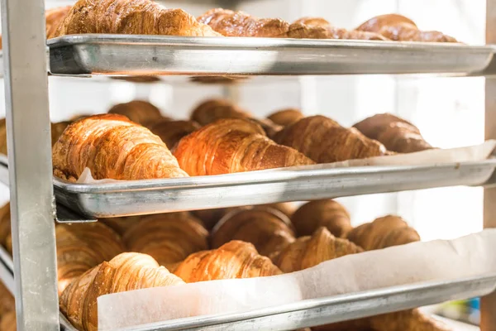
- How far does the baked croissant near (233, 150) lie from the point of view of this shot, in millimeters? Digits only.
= 846
